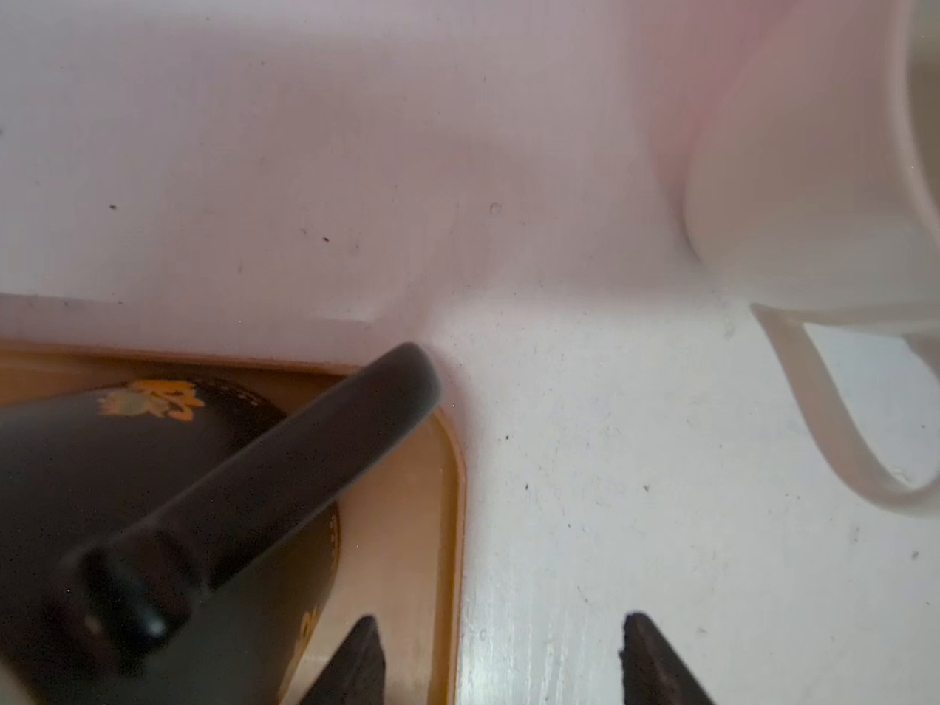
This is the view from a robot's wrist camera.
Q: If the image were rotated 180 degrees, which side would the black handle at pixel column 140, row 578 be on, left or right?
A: right
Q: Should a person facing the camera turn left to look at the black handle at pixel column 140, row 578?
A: no
